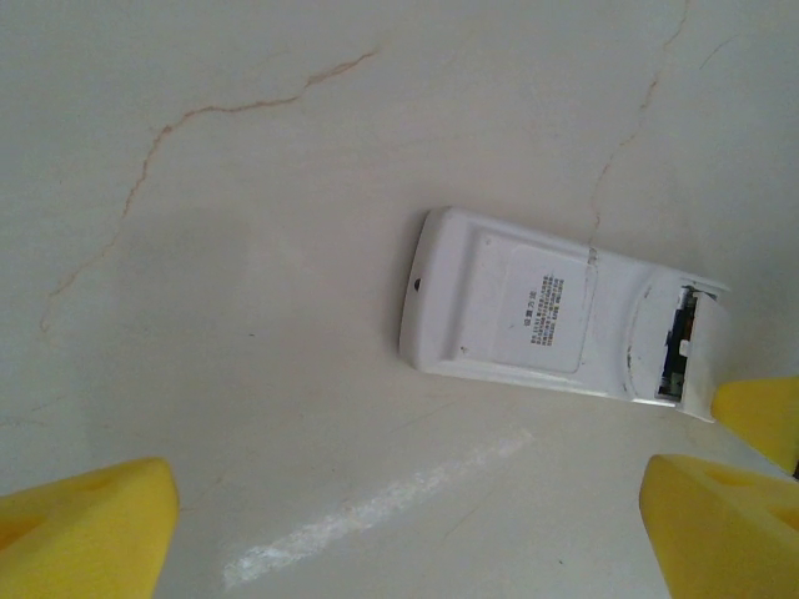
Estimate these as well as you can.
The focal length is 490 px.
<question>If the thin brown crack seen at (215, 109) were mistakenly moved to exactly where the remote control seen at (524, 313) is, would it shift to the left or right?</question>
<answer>right</answer>
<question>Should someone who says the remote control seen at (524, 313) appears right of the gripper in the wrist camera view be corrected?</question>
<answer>no</answer>
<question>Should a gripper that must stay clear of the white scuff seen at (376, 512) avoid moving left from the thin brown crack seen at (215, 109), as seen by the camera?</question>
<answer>no</answer>
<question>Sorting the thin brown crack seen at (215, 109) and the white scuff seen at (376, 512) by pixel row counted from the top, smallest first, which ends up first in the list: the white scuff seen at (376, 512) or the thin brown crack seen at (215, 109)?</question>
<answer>the thin brown crack</answer>
